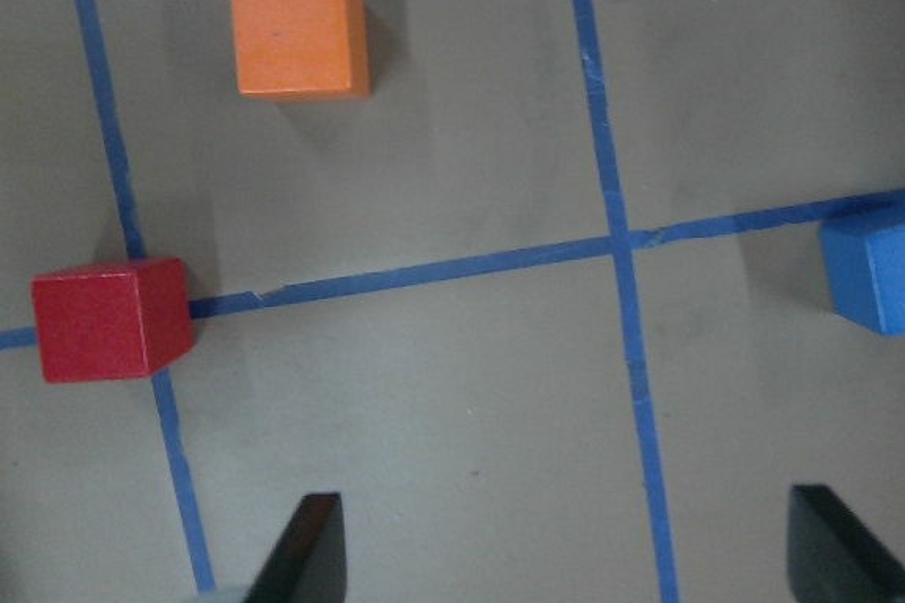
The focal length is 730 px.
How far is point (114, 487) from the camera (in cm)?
38.7
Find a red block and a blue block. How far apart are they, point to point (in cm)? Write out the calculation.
Red block: at (114, 320), depth ~ 32.8 cm
Blue block: at (901, 263), depth ~ 33.0 cm
Difference across the image ~ 35.5 cm
Depth difference = 33.0 - 32.8 = 0.2 cm
Total distance = sqrt(difference across the image**2 + depth difference**2) = sqrt(35.5**2 + 0.2**2) = 35.5 cm
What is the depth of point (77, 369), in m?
0.329
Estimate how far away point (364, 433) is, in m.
0.386
